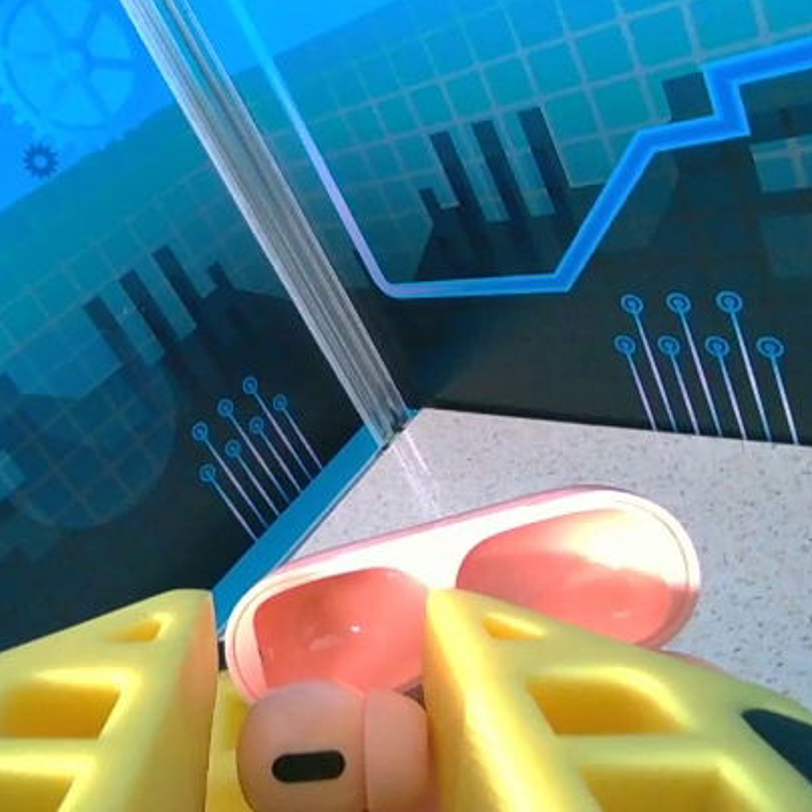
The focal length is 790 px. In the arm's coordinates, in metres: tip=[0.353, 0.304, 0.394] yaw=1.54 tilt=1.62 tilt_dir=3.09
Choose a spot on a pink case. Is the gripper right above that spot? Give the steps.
Pink case: at (597, 559)
Going straight down, the gripper lands at: (374, 711)
Offset right in the picture: about 0.033 m
Offset up in the picture: about 0.008 m
Picture right, in the arm's axes = (cos(yaw), sin(yaw)) = (cos(1.54), sin(1.54)) = (0.031, 1.000)
Picture up, in the arm's axes = (-sin(yaw), cos(yaw)) = (-1.000, 0.031)
Move = offset right * picture right + offset up * picture up = 0.033 * (0.031, 1.000) + 0.008 * (-1.000, 0.031) = (-0.007, 0.033) m
Target = tip + move = (0.353, 0.304) + (-0.007, 0.033) = (0.346, 0.337) m
Distance to move = sqrt((-0.007)^2 + 0.033^2) = 0.034 m
Lined up (within 0.02 m)? 0.034 >= 0.02, so no
